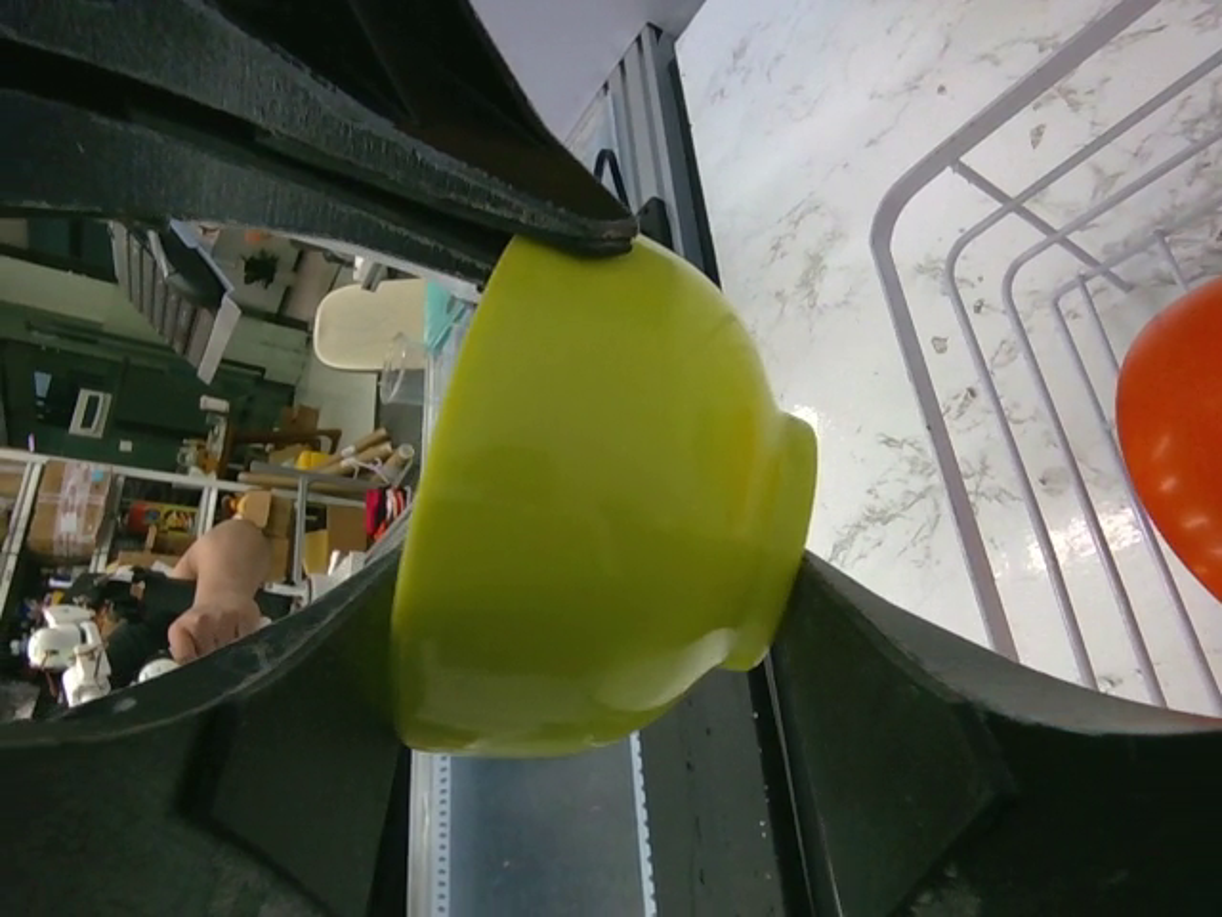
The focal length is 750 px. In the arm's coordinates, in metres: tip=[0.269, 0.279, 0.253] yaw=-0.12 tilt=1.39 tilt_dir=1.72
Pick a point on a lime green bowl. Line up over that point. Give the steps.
Lime green bowl: at (613, 514)
Going straight down, the gripper lands at: (1135, 649)
Error right in the image ≈ 0.040 m (as if seen from straight overhead; perspective puts the point's pixel left of the landing spot)
Error up in the image ≈ -0.004 m
Image right, in the arm's axes = (cos(yaw), sin(yaw)) = (cos(-0.12), sin(-0.12)) = (0.993, -0.120)
Image up, in the arm's axes = (-sin(yaw), cos(yaw)) = (0.120, 0.993)
Move = error right * image right + error up * image up = 0.040 * (0.993, -0.120) + (-0.004) * (0.120, 0.993) = (0.039, -0.009) m
Target = tip + move = (0.269, 0.279) + (0.039, -0.009) = (0.308, 0.270) m
Length of the move = sqrt(0.039^2 + (-0.009)^2) = 0.040 m
Lined up before moving (within 0.02 m)? 0.040 >= 0.02, so no
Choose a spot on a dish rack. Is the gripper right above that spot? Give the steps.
Dish rack: at (1135, 237)
Going straight down, the gripper lands at: (1135, 649)
Error right in the image ≈ 0.041 m
Error up in the image ≈ 0.160 m
Image right, in the arm's axes = (cos(yaw), sin(yaw)) = (cos(-0.12), sin(-0.12)) = (0.993, -0.120)
Image up, in the arm's axes = (-sin(yaw), cos(yaw)) = (0.120, 0.993)
Move = error right * image right + error up * image up = 0.041 * (0.993, -0.120) + 0.160 * (0.120, 0.993) = (0.060, 0.154) m
Target = tip + move = (0.269, 0.279) + (0.060, 0.154) = (0.329, 0.433) m
Length of the move = sqrt(0.060^2 + 0.154^2) = 0.165 m
Lined up (within 0.02 m)? 0.165 >= 0.02, so no
